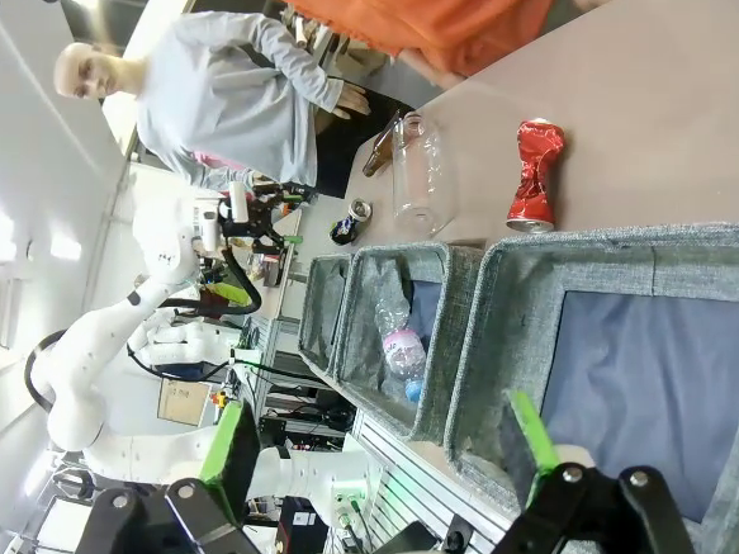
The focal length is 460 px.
point (496, 401) / point (275, 81) distance (cm):
98.5
point (668, 382) depth from viewpoint (cm):
29.3
point (396, 330) range from camera (cm):
66.9
farther from camera (point (314, 176) vs point (140, 23)):
point (140, 23)
